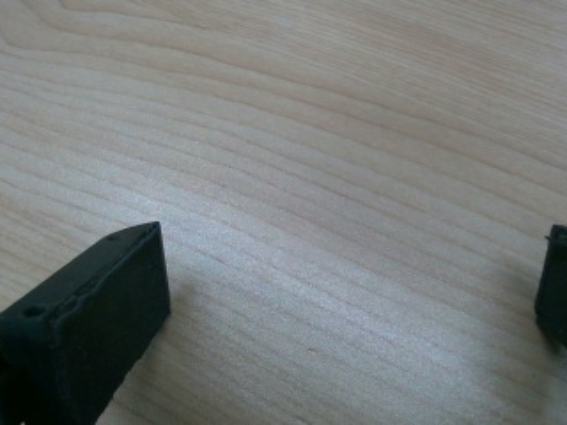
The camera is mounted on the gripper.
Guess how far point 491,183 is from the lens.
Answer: roughly 4.5 in
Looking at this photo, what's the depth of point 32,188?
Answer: roughly 5.0 in
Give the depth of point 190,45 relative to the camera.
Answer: roughly 5.9 in
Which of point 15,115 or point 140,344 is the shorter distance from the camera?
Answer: point 140,344
